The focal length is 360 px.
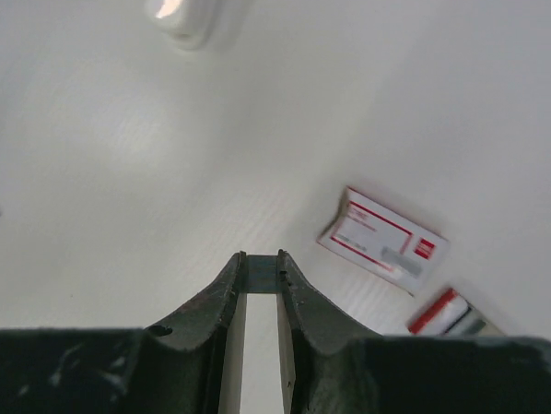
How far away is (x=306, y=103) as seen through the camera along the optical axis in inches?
9.06

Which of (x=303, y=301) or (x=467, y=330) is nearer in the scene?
(x=303, y=301)

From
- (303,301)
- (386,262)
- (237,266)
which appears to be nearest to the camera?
(303,301)

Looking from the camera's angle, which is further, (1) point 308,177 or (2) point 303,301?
(1) point 308,177

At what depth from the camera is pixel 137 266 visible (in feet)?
0.80

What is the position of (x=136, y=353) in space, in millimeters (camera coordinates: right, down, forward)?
(-12, 13, 32)

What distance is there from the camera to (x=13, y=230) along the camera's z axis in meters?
0.25

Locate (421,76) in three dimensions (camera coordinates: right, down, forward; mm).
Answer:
(90, -81, 223)

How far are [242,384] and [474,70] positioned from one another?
248 mm

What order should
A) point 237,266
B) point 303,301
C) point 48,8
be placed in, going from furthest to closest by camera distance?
point 48,8 → point 237,266 → point 303,301

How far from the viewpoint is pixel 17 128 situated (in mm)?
249

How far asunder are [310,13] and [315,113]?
0.06 metres

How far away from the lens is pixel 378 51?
0.739 feet

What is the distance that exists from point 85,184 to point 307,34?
0.587ft

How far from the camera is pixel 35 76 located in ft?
0.81

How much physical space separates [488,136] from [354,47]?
0.10 metres

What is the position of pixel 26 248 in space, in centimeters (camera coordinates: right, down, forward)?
(-17.7, 2.9, 25.2)

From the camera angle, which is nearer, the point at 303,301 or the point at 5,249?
the point at 303,301

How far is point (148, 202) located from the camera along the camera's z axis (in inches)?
9.52

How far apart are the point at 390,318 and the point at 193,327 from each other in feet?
0.61

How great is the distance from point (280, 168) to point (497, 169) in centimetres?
13.3

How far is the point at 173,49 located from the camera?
9.35 inches

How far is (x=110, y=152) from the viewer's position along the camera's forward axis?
0.799 feet
